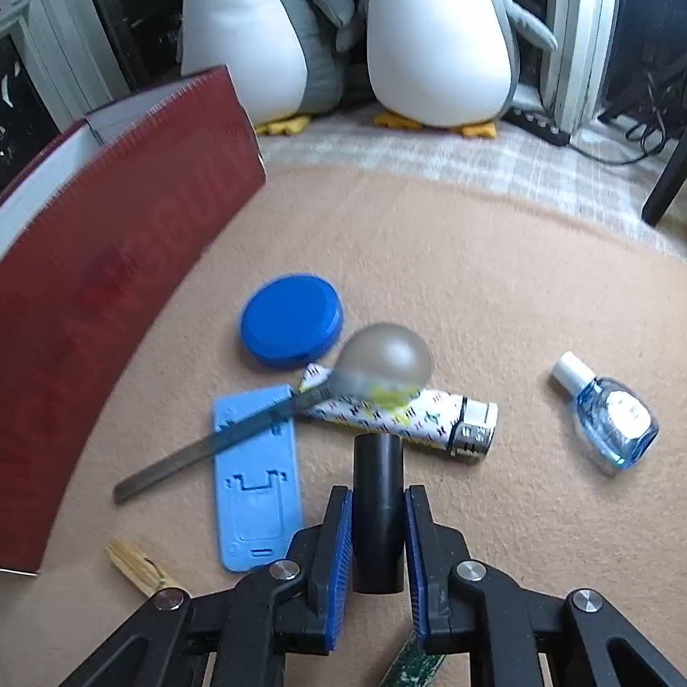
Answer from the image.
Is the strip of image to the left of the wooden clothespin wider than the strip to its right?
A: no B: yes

A

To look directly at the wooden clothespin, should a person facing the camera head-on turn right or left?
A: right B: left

A

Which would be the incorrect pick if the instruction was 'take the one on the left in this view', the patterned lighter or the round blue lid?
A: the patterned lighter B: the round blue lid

A

